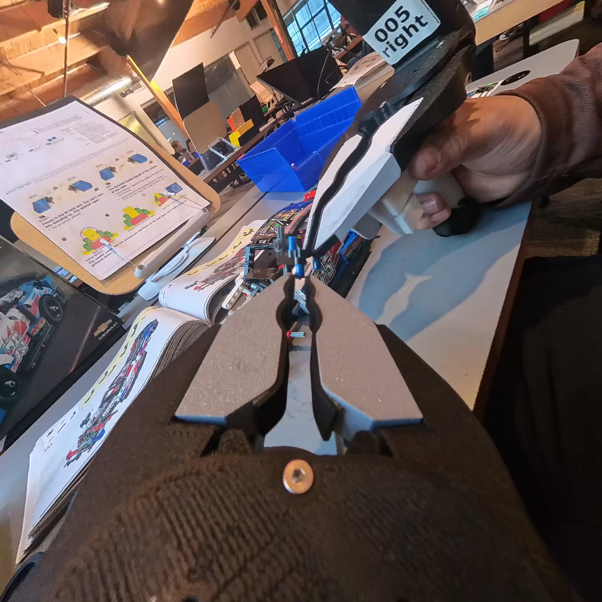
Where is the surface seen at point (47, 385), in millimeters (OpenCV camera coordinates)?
(-494, 164, 493)

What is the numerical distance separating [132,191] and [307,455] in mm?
667

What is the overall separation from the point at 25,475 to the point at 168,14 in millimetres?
6737

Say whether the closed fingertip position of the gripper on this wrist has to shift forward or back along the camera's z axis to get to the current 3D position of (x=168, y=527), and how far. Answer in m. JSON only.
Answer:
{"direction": "back", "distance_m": 0.109}

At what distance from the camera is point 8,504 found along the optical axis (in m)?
0.303

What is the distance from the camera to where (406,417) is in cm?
6.4

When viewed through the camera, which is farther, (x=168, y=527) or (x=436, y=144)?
(x=436, y=144)

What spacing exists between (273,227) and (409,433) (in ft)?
0.811

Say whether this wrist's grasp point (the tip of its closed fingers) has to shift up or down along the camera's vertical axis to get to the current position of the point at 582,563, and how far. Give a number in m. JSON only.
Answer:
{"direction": "down", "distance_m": 0.159}

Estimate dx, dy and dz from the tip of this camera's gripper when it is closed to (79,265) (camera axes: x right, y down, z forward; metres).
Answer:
(-0.411, -0.051, 0.317)

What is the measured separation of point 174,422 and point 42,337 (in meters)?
0.624

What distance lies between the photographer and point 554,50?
1.254 feet

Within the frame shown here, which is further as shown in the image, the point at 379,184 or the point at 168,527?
the point at 379,184

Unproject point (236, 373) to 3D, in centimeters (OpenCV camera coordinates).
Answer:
(-1.9, 2.2, 7.6)

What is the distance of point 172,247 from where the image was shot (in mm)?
530

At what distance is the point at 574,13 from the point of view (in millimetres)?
400

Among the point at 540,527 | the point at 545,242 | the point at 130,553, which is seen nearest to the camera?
the point at 130,553

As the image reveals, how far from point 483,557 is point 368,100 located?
248 mm

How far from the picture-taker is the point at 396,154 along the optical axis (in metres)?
0.132

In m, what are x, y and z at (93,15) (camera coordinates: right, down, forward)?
(-3.687, -5.077, 4.497)

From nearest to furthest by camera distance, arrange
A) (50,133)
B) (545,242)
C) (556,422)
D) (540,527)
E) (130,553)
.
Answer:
1. (130,553)
2. (540,527)
3. (556,422)
4. (50,133)
5. (545,242)

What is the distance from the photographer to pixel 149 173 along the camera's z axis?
1.870ft

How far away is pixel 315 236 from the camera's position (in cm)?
14.8

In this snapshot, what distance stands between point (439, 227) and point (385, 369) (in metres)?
0.194

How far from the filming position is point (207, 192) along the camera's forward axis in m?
0.614

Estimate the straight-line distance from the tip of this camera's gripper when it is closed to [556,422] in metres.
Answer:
0.215
